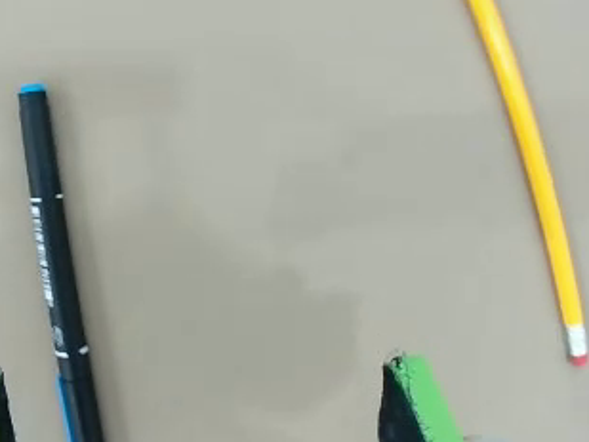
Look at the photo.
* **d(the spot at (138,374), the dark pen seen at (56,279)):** 1.7 in
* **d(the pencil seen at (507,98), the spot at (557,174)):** 1.3 in
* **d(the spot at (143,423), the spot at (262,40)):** 5.4 in
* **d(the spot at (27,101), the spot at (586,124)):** 7.5 in
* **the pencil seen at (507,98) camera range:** 8.8 in
